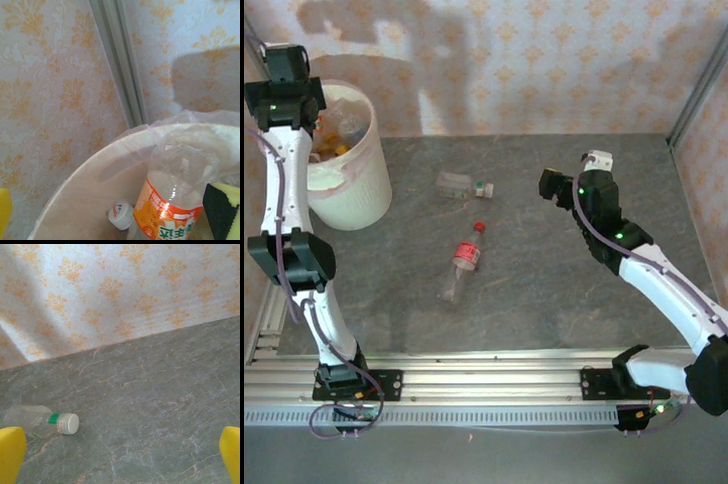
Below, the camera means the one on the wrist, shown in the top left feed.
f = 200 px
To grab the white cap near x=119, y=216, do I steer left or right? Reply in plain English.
Right.
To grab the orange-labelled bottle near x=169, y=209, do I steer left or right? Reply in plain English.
Right.
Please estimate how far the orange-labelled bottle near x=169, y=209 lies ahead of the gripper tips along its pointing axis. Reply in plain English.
Still 1.9 in.
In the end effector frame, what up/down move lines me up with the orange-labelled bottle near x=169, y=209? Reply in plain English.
Offset is 2.7 in down.
